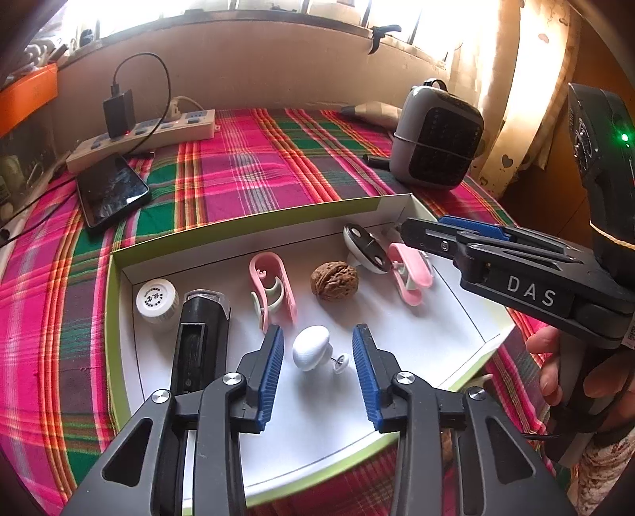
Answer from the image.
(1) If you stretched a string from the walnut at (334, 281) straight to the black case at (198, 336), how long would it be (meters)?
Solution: 0.082 m
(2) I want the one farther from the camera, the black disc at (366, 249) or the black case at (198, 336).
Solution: The black disc
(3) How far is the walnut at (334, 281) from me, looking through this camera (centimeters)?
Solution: 14.4 cm
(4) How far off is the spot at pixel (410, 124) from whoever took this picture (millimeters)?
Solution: 225 mm
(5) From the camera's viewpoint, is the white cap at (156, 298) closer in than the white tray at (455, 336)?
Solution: Yes
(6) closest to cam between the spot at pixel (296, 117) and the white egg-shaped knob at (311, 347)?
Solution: The white egg-shaped knob at (311, 347)
